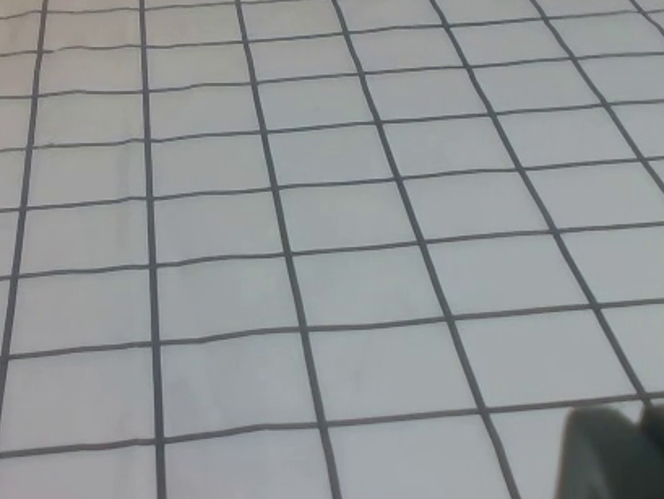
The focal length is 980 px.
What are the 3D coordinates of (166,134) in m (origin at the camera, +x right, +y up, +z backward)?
(-0.068, 0.047, -0.400)

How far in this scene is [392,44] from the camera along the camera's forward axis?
1.506 feet

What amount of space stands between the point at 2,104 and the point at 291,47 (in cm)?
13.3

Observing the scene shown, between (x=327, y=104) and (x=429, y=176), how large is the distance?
64mm

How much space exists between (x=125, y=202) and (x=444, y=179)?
0.398ft

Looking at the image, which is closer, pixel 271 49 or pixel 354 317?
pixel 354 317

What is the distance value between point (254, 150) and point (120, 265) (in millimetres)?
83

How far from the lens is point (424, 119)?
413 mm

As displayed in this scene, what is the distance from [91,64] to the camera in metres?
0.441

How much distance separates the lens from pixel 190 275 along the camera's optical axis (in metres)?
0.335

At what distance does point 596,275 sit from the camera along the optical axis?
1.121ft

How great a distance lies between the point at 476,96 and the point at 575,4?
0.330 ft

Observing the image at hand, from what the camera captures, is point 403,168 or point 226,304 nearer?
point 226,304

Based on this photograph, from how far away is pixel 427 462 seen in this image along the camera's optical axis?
27.8cm

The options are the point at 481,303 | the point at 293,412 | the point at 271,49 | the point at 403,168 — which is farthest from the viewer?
the point at 271,49

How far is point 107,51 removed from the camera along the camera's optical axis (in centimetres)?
45.0

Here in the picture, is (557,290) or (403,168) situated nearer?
(557,290)

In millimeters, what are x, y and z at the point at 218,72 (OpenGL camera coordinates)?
(-51, 79, -438)

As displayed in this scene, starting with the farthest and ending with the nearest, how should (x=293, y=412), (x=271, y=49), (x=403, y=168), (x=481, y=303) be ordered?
1. (x=271, y=49)
2. (x=403, y=168)
3. (x=481, y=303)
4. (x=293, y=412)

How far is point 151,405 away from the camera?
29.0 centimetres

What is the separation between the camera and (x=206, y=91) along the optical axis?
42.5 centimetres

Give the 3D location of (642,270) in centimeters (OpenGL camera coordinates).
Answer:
(10.5, -0.7, -34.4)
